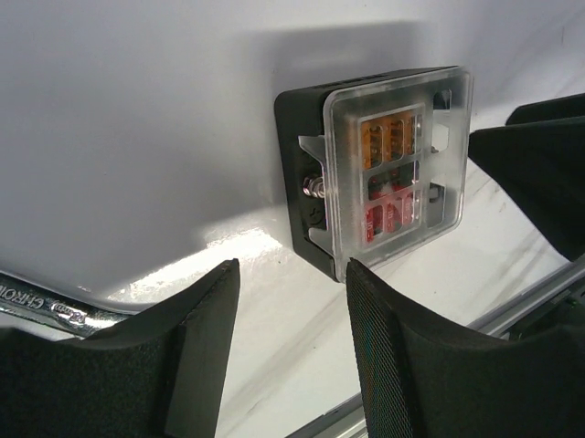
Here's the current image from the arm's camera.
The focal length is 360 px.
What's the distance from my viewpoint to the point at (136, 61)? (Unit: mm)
120
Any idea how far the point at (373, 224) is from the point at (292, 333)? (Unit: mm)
86
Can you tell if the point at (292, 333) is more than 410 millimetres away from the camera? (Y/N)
N.
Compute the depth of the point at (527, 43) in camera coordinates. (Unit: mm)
238
